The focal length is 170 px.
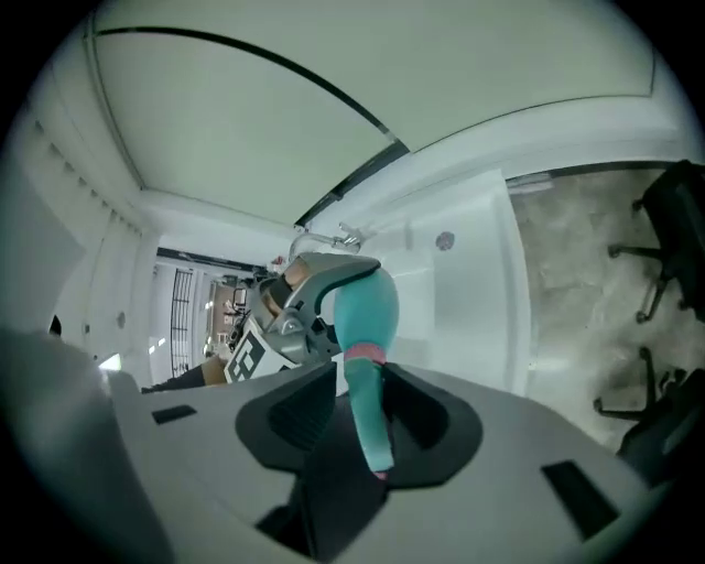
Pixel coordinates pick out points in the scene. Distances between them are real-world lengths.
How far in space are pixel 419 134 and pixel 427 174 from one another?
26.3 centimetres

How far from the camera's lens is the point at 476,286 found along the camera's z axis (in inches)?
12.95

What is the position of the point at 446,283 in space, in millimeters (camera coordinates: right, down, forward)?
(226, 4, 385)

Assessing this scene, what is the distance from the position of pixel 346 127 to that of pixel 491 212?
3.334 ft

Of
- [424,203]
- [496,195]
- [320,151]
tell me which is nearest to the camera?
[496,195]

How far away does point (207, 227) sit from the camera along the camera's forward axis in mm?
1751

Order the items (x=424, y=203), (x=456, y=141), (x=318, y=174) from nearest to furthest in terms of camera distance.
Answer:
(x=424, y=203) → (x=456, y=141) → (x=318, y=174)

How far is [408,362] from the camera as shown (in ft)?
1.371

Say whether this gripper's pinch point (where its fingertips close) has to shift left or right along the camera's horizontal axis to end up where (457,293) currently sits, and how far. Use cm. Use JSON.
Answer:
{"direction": "right", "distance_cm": 25.0}

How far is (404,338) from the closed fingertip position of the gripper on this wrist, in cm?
38.5

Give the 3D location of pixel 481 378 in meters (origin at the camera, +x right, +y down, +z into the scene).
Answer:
(0.268, 0.205, 0.276)

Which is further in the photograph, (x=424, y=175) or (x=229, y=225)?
(x=229, y=225)

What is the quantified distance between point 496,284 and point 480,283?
34 millimetres

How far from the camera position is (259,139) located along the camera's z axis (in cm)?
84.6

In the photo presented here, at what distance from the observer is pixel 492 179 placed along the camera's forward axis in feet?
0.905

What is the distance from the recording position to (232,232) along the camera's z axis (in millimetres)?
1965

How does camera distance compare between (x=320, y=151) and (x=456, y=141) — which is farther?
(x=320, y=151)

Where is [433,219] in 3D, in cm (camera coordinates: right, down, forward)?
(21.6, -17.4, 42.5)

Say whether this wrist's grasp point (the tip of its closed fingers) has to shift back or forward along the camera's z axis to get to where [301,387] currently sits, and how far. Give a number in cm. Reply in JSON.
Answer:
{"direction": "back", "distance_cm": 3.5}

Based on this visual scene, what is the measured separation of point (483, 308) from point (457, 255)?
5.56 inches

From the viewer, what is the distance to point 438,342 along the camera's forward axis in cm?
37.4

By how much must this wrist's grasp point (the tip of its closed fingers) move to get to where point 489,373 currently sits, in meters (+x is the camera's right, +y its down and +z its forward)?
(0.286, 0.139, 0.159)

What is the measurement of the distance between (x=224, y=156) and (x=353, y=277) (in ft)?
5.348

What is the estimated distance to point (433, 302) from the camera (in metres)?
0.406

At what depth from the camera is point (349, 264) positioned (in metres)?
0.170

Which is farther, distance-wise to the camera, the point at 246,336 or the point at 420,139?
the point at 420,139

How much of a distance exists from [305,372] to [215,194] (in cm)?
222.1
